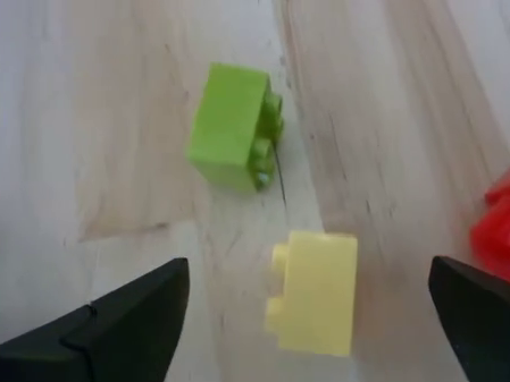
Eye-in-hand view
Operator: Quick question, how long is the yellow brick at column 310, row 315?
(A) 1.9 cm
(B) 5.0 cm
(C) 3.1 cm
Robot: C
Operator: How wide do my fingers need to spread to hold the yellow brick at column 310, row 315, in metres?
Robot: 0.019 m
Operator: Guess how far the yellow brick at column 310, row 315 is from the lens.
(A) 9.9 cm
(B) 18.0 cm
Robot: A
